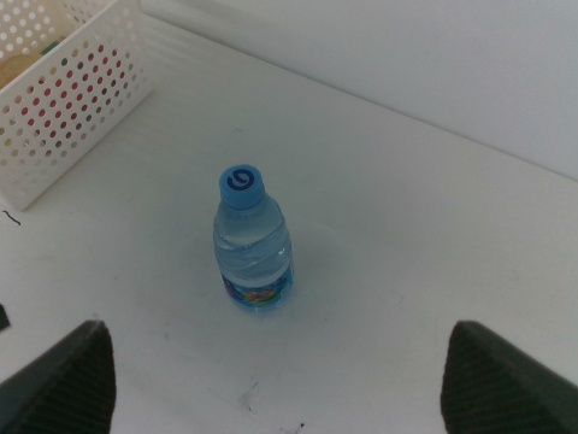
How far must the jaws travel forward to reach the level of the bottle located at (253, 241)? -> 0.277 meters
